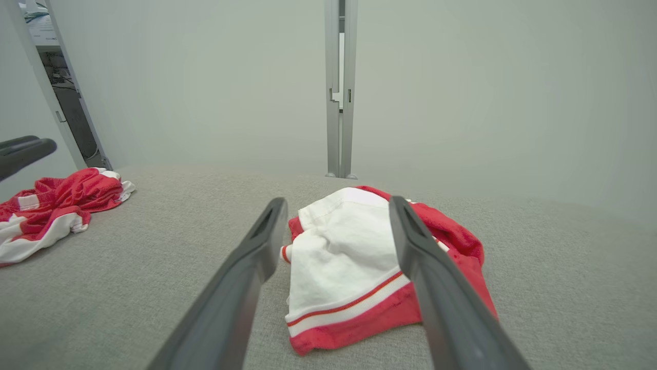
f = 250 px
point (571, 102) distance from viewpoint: 59.5 centimetres
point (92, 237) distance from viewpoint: 33.4 centimetres
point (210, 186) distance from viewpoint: 46.1 centimetres
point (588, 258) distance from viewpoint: 29.5 centimetres
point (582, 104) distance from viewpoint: 59.0 centimetres
